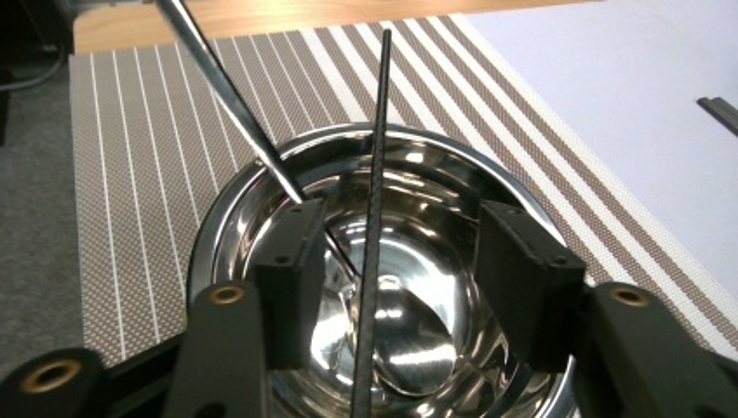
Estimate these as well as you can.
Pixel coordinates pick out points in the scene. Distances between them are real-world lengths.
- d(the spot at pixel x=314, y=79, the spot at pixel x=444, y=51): 11.3 centimetres
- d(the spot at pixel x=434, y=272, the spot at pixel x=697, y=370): 12.9 centimetres
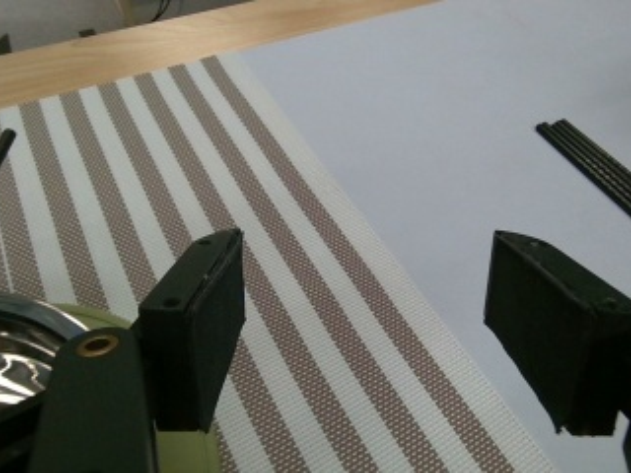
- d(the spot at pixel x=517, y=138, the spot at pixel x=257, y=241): 17.8 centimetres
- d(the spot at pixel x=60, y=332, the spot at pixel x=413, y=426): 13.1 centimetres
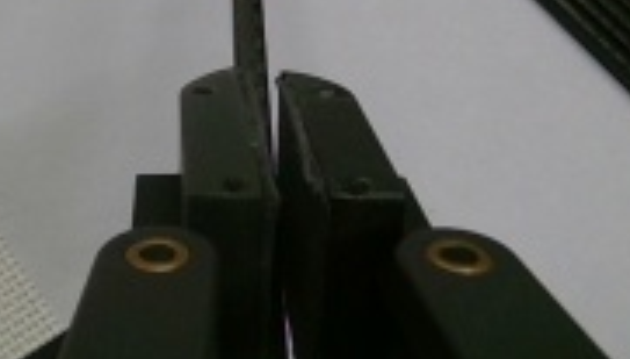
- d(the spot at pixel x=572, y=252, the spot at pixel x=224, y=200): 11.7 centimetres
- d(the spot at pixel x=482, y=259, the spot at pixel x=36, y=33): 11.8 centimetres
